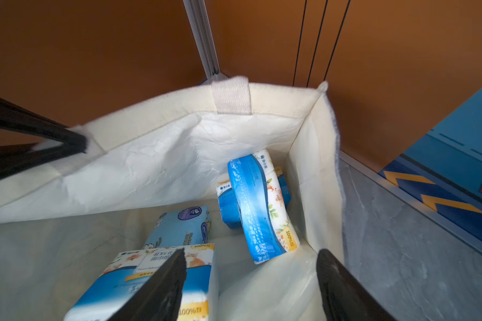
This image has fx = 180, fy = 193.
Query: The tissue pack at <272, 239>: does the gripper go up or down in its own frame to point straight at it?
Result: down
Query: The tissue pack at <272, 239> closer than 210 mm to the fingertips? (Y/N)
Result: Y
